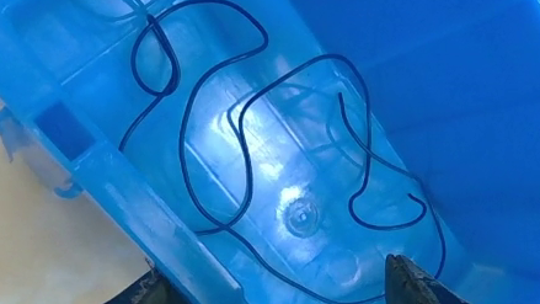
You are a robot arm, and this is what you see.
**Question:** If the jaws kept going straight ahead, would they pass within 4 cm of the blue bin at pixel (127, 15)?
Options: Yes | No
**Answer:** No

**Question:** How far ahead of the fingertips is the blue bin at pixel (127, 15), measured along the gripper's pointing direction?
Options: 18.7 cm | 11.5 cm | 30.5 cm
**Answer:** 11.5 cm

